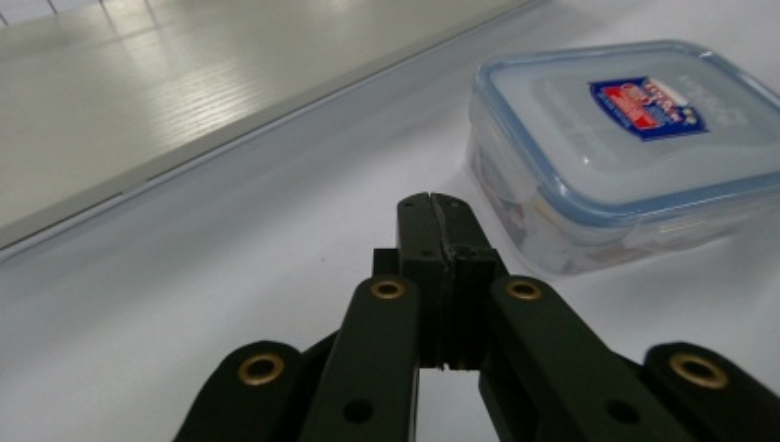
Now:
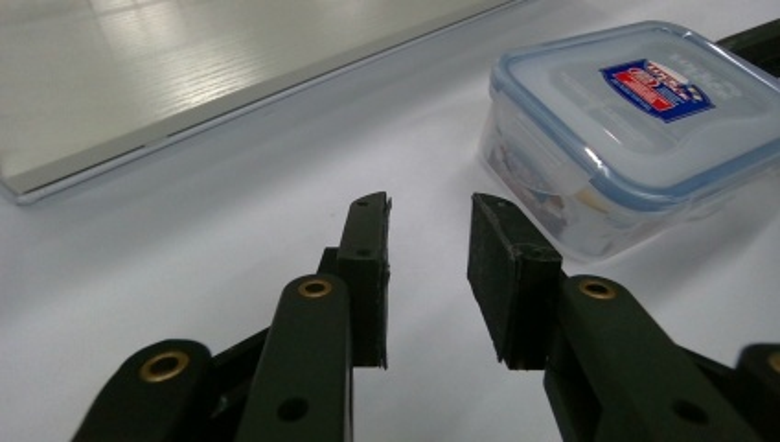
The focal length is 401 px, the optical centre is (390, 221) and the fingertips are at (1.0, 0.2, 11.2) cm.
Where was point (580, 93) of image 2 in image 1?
[557, 103]
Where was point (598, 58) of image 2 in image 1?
[592, 71]
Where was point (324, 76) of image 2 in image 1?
[314, 104]
